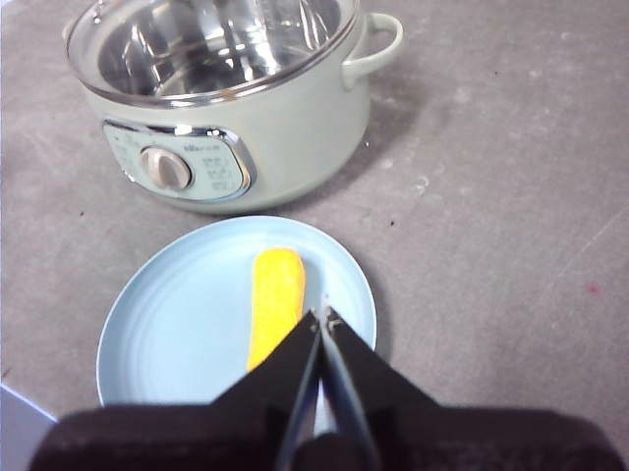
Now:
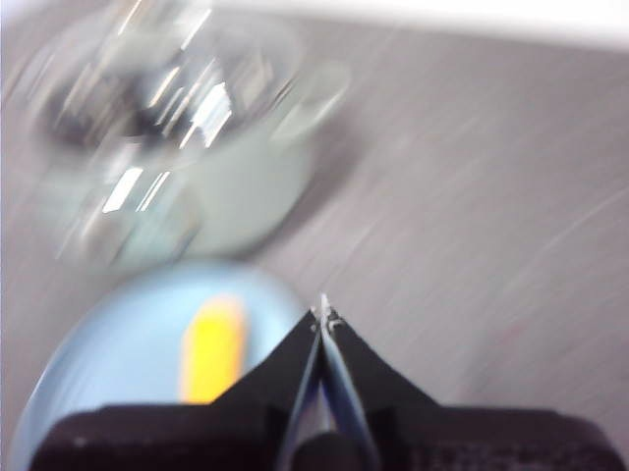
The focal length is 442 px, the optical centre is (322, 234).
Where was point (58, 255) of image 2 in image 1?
[127, 195]
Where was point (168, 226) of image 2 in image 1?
[234, 170]
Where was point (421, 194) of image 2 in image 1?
[488, 147]
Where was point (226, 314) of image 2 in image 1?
[287, 259]
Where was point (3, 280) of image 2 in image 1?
[77, 215]
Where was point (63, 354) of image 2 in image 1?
[135, 287]
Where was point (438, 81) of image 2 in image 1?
[514, 24]
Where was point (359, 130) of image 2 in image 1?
[424, 76]
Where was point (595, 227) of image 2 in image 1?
out of view
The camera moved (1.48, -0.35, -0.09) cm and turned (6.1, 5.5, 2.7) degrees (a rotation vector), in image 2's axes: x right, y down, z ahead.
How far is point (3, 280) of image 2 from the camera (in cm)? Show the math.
In image 1: (77, 215)
Lens distortion: small
Without the rotation = (77, 215) rotated by (-6.1, -5.5, -2.7) degrees = (18, 276)
Disparity in x = 18 - 3 = 15 px
Pixels from centre = 18 - 322 = -304 px
Depth = (focal length * move right - pixels from centre * move ahead) / disparity = (442 * 1.48 - (-304) * (-0.09)) / 15 = (654.16 - 27.36) / 15 = 626.8 / 15 = 41.8 cm
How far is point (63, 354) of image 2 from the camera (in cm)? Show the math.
In image 1: (135, 287)
Lens distortion: small
Without the rotation = (135, 287) rotated by (-6.1, -5.5, -2.7) degrees = (82, 350)
Disparity in x = 82 - 63 = 19 px
Pixels from centre = 82 - 322 = -240 px
Depth = (focal length * move right - pixels from centre * move ahead) / disparity = (442 * 1.48 - (-240) * (-0.09)) / 19 = (654.16 - 21.6) / 19 = 632.56 / 19 = 33.3 cm
